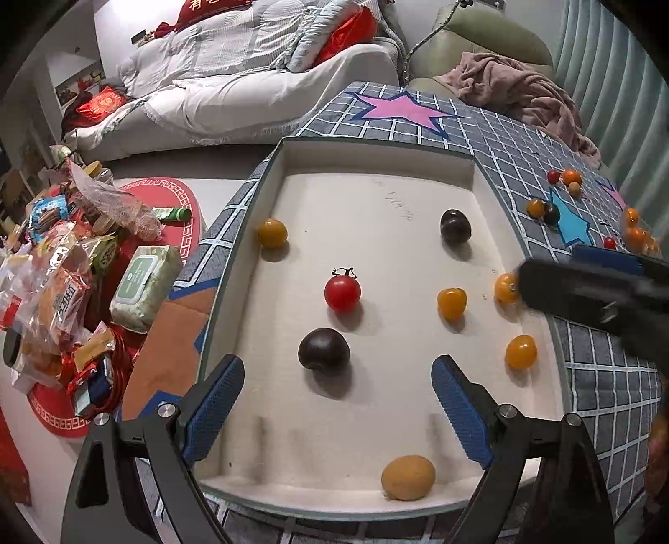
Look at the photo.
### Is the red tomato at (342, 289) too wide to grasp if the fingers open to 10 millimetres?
yes

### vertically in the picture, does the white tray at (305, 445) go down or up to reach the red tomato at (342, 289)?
up

